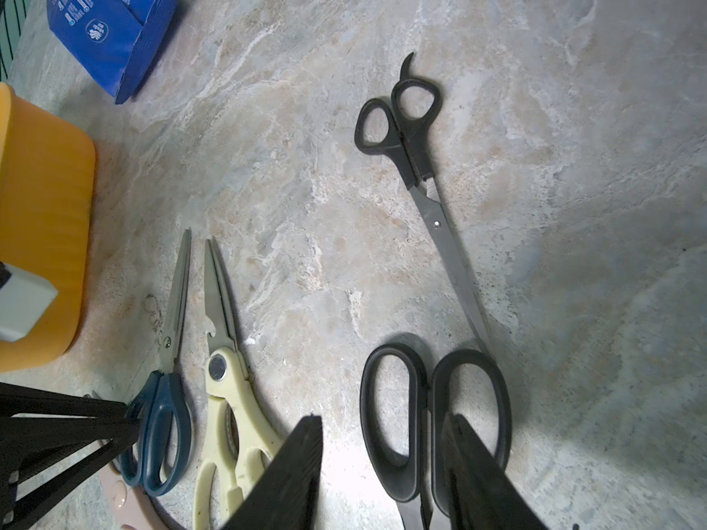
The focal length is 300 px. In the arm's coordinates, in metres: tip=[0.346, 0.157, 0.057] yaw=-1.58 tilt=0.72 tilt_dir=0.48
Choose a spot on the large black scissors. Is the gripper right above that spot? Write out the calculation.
Large black scissors: at (426, 394)
Where the gripper would land: (416, 393)
Offset right in the image ~ 0.004 m
Offset up in the image ~ -0.001 m
Image right, in the arm's axes = (cos(yaw), sin(yaw)) = (cos(-1.58), sin(-1.58)) = (-0.009, -1.000)
Image up, in the arm's axes = (-sin(yaw), cos(yaw)) = (1.000, -0.009)
Move = offset right * image right + offset up * image up = 0.004 * (-0.009, -1.000) + (-0.001) * (1.000, -0.009) = (-0.001, -0.004) m
Target = tip + move = (0.346, 0.157) + (-0.001, -0.004) = (0.345, 0.153) m
Length of the move = sqrt((-0.001)**2 + (-0.004)**2) = 0.004 m
Lined up (within 0.02 m)? 0.004 < 0.02, so yes
